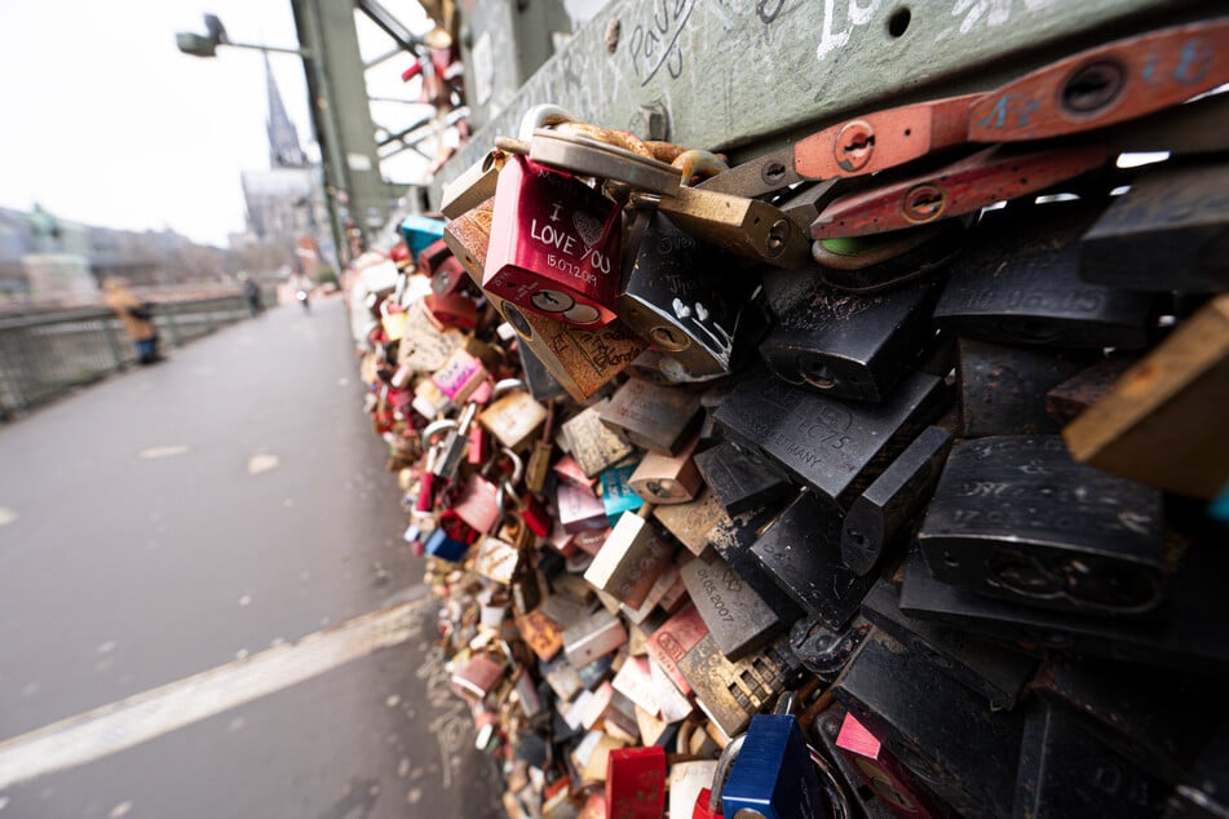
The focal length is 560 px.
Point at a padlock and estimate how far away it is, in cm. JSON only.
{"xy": [1044, 528], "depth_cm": 11.0}
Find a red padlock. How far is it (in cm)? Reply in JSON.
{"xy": [553, 247], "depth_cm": 15.1}
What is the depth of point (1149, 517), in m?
0.104
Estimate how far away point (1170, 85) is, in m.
0.100
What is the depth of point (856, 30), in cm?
14.8
